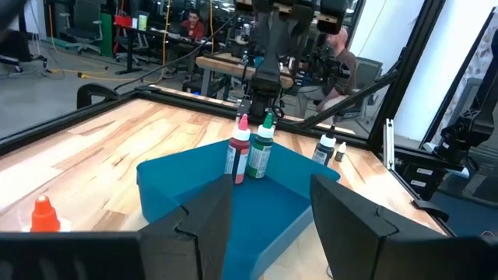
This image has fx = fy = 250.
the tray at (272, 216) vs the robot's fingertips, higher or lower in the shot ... lower
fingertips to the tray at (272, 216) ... 28.4 cm
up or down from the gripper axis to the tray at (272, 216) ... down
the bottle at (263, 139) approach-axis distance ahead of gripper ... 31.6 cm
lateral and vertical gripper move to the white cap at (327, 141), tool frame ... 13.3 cm right, 10.3 cm down
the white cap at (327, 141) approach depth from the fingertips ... 34.8 cm
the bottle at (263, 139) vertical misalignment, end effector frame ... 8.9 cm down
